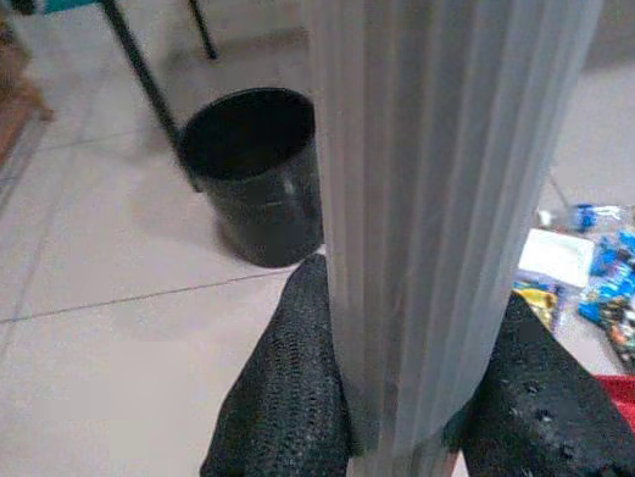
Q: From this vantage point, how far off is pixel [566, 247]?
A: 0.826 metres
Q: Pixel [606, 325] vs pixel [182, 276], which is nearer the lens?
A: pixel [606, 325]
Q: Pixel [606, 325] and pixel [1, 383]: distance?
A: 1.037 metres
Q: If you measured straight from pixel [566, 247] to pixel [610, 221] with a ruler, what would you get?
A: 0.114 metres
Q: Calculate the distance from pixel [182, 276] to pixel [501, 355].
A: 0.970 metres
Q: Quick one: depth of pixel [1, 383]?
A: 0.919 metres
Q: which one closer to camera, pixel [501, 355] or pixel [610, 221]?
A: pixel [501, 355]
Q: Give me the range from the camera to pixel [436, 417].
A: 0.065 metres
